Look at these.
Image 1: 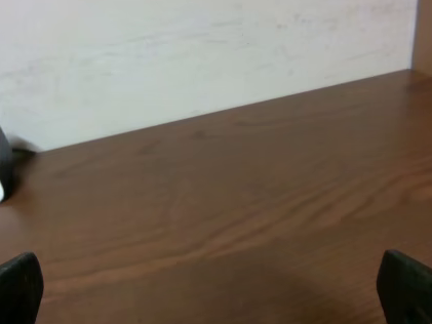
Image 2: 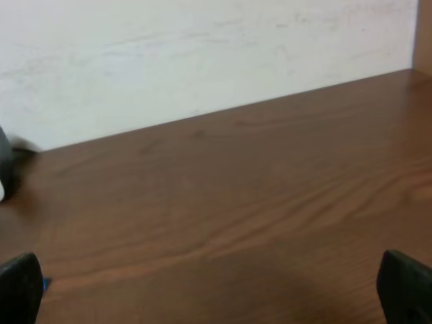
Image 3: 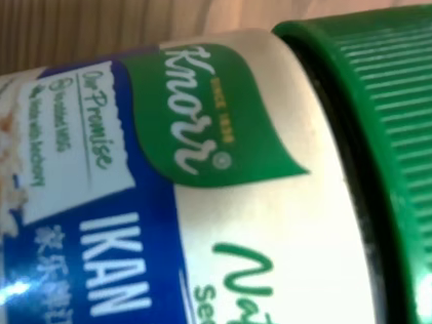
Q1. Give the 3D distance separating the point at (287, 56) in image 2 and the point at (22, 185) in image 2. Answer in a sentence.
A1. It's about 49.2 cm.

